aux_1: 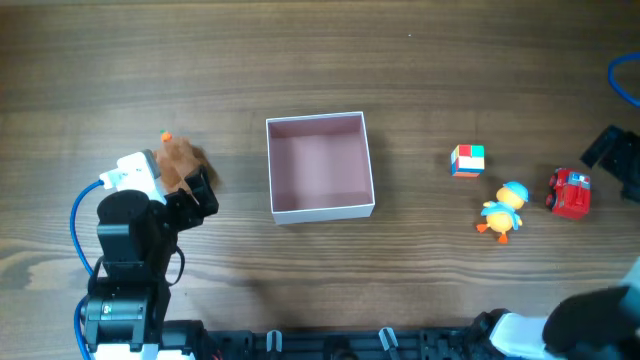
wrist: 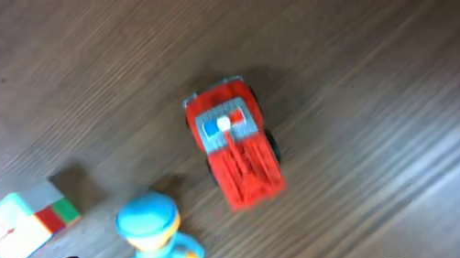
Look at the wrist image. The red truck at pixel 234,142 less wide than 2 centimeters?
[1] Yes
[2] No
[2] No

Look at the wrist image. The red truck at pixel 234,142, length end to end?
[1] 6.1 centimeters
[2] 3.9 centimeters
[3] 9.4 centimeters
[3] 9.4 centimeters

